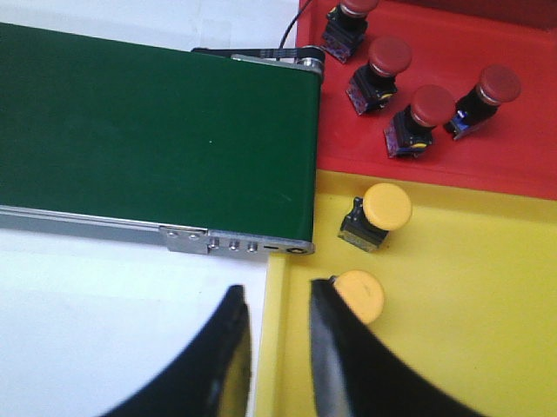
1. Let me know the depth of the spot at (286, 234). (in meters) Tell me briefly.
The depth is 0.313 metres.
2. Let me know the depth of the spot at (109, 53). (in meters) Tell me briefly.
The depth is 0.340 metres.
3. Let me know the depth of the spot at (118, 135). (in meters) Tell me briefly.
The depth is 0.320 metres.
4. Let me know the depth of the spot at (477, 89). (in meters) Tell me briefly.
The depth is 0.386 metres.
5. Let me know the depth of the spot at (503, 141). (in meters) Tell me briefly.
The depth is 0.447 metres.
6. Let me know the depth of the spot at (63, 313). (in meters) Tell me briefly.
The depth is 0.340 metres.
7. Would the spot at (222, 26) be more than 1 metre from the camera in this shot?
no
8. Estimate the distance that separates the spot at (477, 89) and the spot at (63, 313). (in meters) Tell me briefly.
Just about 0.398 metres.
